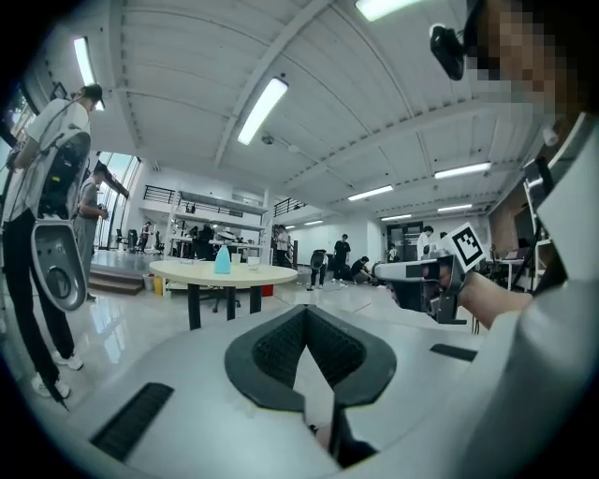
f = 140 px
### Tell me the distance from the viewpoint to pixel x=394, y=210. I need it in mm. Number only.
5065

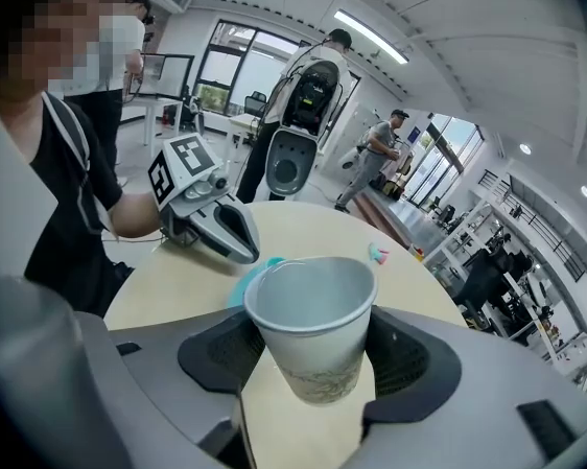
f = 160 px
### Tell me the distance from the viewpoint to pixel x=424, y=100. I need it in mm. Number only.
2076

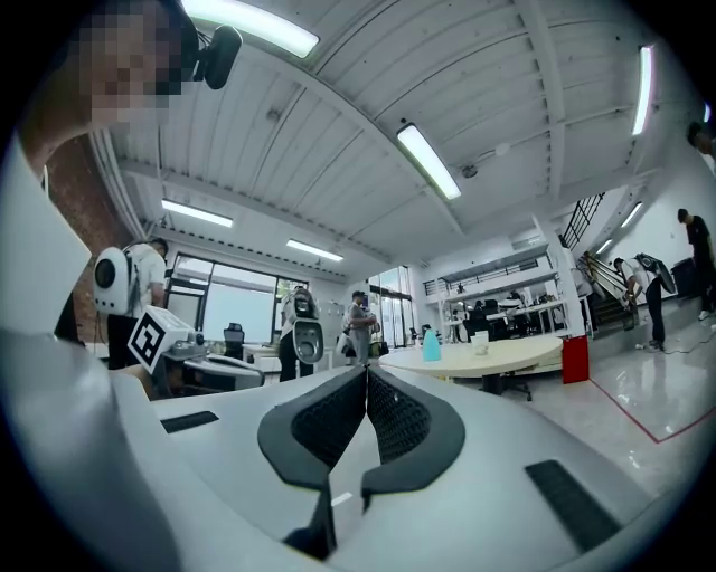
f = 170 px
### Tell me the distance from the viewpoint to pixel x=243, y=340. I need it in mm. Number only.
3007

